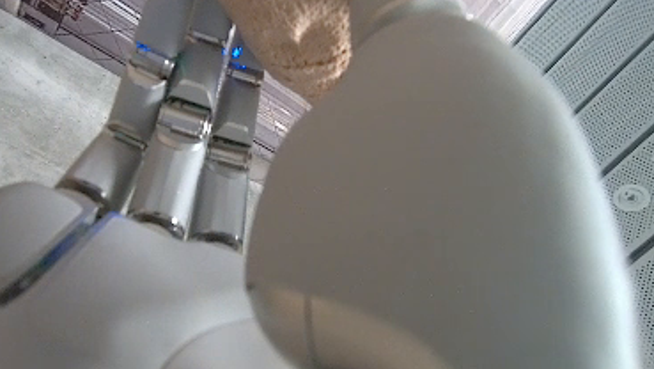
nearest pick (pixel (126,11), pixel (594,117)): pixel (126,11)
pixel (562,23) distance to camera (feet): 5
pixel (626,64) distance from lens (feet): 5
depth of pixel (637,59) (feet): 5
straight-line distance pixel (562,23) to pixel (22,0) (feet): 6
